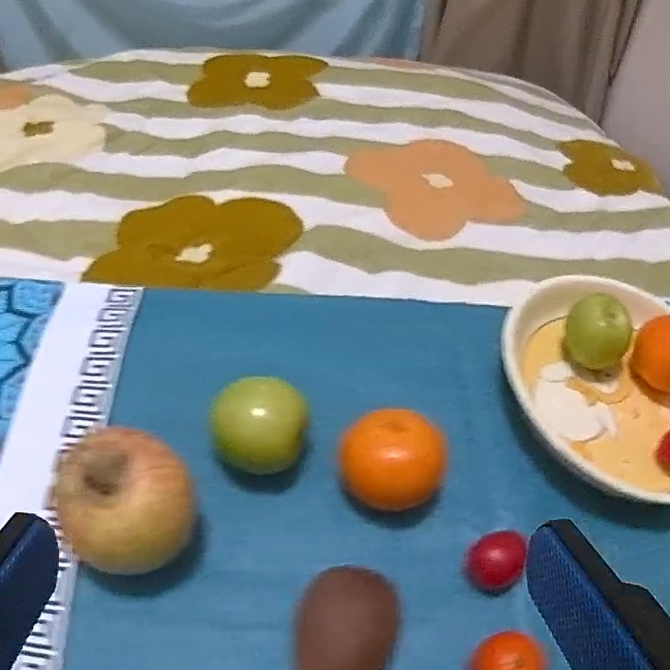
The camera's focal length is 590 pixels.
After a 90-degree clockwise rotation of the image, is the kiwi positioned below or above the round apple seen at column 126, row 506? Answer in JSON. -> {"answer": "below"}
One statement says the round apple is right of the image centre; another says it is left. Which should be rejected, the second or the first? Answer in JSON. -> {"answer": "the first"}
